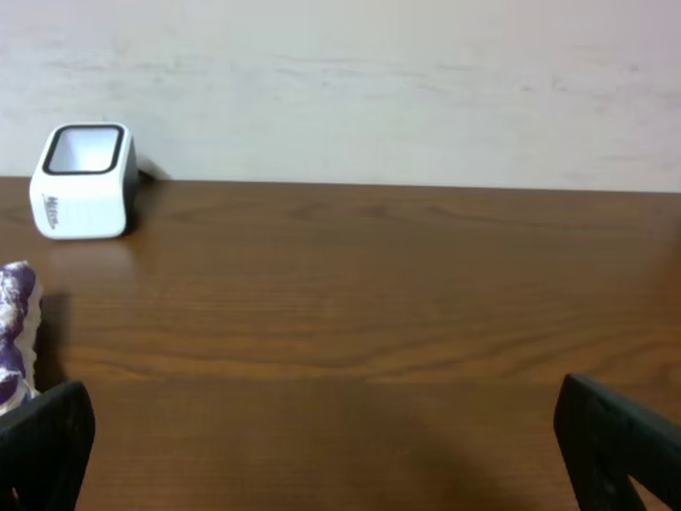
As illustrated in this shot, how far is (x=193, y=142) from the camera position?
0.57m

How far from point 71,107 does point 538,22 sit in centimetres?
56.0

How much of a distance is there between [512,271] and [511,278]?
0.042 feet

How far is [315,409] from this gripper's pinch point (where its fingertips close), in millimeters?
213

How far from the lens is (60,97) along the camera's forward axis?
1.753 feet

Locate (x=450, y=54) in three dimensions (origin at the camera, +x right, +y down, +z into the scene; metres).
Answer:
(0.128, -0.235, 0.543)

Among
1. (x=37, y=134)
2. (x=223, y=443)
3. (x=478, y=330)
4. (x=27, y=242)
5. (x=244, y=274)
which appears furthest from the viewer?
(x=37, y=134)

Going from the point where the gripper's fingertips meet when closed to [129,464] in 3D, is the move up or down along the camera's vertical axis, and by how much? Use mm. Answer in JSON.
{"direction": "down", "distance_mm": 84}

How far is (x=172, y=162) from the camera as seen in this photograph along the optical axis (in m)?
0.59

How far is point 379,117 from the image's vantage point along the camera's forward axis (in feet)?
1.89

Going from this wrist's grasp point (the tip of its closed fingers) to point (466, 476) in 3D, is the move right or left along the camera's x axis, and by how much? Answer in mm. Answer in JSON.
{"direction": "right", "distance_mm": 76}

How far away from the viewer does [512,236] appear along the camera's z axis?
1.690ft

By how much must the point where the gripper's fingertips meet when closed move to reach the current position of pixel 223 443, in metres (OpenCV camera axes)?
(-0.065, 0.078, 0.176)

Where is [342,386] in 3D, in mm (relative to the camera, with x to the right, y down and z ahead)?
(1, 89, 315)

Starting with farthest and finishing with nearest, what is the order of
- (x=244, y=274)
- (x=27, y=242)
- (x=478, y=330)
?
(x=27, y=242) → (x=244, y=274) → (x=478, y=330)

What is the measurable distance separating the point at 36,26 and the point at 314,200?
1.214 ft

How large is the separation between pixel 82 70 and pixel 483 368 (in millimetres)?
535

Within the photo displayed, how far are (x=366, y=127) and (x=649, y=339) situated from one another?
0.37 metres

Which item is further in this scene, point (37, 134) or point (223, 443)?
point (37, 134)

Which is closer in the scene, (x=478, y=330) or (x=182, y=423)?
(x=182, y=423)

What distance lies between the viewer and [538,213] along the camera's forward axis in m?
0.57

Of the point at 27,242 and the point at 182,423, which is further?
the point at 27,242

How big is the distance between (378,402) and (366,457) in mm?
43

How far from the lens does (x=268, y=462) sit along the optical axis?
0.26 metres

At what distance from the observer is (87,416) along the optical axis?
0.284ft

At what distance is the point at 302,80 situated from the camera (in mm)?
545

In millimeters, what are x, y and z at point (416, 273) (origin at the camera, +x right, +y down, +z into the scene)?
(71, 17, 442)
